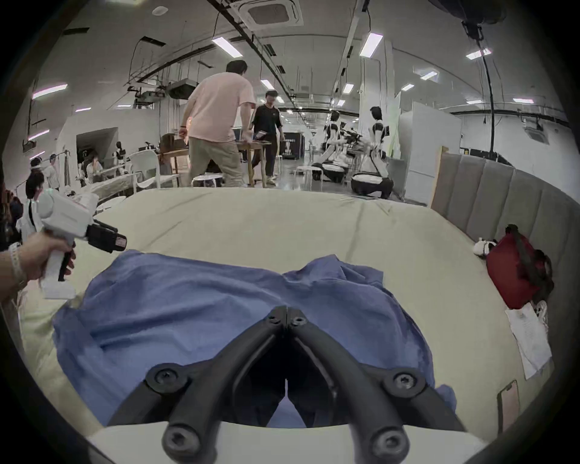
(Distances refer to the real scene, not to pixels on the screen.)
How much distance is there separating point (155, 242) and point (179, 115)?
795.6cm

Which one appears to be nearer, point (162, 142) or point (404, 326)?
point (404, 326)

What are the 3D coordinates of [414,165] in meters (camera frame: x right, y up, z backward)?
(2.060, 1.102, -2.224)

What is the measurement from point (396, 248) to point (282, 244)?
30.5cm

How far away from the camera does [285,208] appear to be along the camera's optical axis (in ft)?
2.071

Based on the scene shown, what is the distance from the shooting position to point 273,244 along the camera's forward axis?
1.340ft

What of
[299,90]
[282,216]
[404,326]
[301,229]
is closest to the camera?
[404,326]

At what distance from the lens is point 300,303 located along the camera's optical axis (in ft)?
0.808

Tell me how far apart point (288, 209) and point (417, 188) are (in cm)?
288.1

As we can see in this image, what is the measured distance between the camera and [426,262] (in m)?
0.347

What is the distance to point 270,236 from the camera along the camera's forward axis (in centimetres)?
43.8

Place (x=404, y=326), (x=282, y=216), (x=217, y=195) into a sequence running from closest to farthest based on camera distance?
(x=404, y=326) → (x=282, y=216) → (x=217, y=195)

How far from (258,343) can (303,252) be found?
316 millimetres

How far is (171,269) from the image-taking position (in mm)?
287

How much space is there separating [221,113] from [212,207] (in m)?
1.103

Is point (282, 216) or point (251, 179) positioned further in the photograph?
point (251, 179)

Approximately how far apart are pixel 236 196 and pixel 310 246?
496mm

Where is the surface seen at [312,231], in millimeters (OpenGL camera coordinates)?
(62, 3, -475)

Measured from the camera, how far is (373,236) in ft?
1.510

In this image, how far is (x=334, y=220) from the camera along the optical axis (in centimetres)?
54.7

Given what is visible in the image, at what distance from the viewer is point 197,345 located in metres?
0.171

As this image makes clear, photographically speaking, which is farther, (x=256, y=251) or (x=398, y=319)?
(x=256, y=251)

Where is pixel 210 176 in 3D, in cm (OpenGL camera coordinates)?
(-76.3, 53.4, -147.4)
